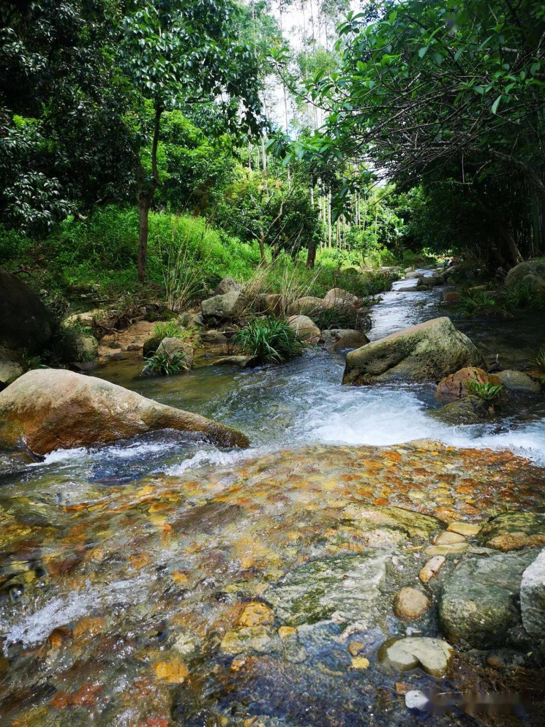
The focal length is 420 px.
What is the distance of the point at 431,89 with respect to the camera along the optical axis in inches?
156

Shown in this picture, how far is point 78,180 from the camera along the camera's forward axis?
894cm

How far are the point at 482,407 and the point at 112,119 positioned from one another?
8.90 metres

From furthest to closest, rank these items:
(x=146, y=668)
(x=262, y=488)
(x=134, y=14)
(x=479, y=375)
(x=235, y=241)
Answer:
1. (x=235, y=241)
2. (x=134, y=14)
3. (x=479, y=375)
4. (x=262, y=488)
5. (x=146, y=668)

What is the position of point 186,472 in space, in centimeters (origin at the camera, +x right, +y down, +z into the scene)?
(-62, 80, 308)

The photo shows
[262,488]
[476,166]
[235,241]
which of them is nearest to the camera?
[262,488]

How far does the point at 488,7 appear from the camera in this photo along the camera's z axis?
292cm

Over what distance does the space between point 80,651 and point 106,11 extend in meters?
11.1

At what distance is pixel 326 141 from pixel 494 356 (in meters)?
3.93

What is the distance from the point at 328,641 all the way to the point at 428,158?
164 inches

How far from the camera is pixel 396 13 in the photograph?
2.86 metres

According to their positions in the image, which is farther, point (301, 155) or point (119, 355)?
point (119, 355)

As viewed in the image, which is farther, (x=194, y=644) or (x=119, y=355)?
(x=119, y=355)

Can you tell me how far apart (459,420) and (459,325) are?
5029mm

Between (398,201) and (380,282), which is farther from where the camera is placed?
(398,201)

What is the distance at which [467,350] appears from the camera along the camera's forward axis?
504cm

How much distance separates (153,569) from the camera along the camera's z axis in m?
1.92

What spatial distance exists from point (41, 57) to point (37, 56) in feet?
0.21

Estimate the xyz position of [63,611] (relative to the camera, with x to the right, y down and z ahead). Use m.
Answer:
(-0.84, 0.99, 1.69)

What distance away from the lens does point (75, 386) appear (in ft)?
11.8

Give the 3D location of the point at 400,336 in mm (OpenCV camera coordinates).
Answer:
(1618, -345, 5332)

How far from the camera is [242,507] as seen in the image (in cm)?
244

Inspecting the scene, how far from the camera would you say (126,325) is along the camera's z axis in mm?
9367
